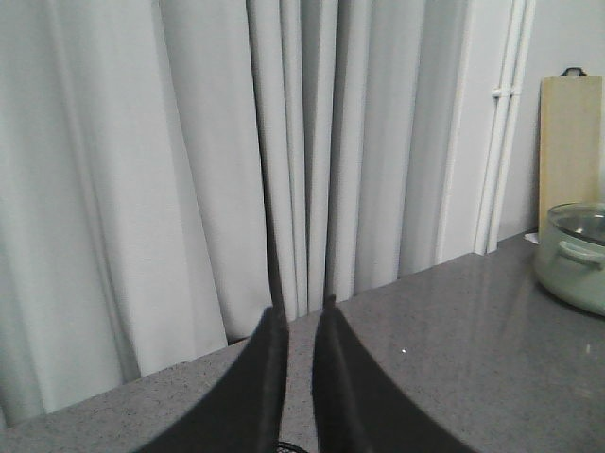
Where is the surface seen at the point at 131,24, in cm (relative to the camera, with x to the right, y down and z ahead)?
(-18.0, -19.4, 49.5)

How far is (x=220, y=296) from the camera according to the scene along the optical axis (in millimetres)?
710

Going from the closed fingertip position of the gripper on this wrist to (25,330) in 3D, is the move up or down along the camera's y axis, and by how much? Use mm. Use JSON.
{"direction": "down", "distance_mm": 104}

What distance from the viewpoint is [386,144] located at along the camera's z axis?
806 millimetres

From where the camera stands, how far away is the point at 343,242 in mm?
806

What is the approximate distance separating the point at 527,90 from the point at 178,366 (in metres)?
0.870

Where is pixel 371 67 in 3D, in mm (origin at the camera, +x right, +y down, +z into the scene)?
(108, -224, 746)

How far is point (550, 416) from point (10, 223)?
64.9 cm

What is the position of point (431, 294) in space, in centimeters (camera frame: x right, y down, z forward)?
(23.4, 15.9, 85.2)

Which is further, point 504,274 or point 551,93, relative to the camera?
point 551,93

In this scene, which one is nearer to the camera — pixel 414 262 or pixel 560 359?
pixel 560 359

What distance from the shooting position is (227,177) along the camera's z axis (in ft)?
2.163

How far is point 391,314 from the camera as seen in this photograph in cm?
78.2

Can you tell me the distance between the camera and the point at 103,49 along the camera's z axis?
19.48 inches

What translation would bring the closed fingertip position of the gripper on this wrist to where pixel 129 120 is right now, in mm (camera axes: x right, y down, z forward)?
(-194, -131, 407)

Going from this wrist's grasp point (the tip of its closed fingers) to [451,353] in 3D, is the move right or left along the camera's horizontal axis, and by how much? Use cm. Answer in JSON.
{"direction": "right", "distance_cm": 21.7}

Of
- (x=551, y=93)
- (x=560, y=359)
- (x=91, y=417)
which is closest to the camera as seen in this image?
(x=91, y=417)

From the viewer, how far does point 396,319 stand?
2.524ft

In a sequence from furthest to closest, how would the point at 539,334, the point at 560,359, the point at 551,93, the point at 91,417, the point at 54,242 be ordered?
the point at 551,93
the point at 539,334
the point at 560,359
the point at 91,417
the point at 54,242

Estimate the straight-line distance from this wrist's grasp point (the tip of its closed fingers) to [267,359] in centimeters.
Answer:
3.2

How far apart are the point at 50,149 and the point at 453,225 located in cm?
75.7

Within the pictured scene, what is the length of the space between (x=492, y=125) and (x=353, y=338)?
0.964 m

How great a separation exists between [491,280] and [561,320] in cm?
15.1

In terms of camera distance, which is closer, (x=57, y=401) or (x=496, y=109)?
(x=57, y=401)

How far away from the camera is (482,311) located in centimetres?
80.1

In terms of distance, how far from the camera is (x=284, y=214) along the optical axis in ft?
2.335

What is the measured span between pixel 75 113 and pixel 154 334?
0.293 meters
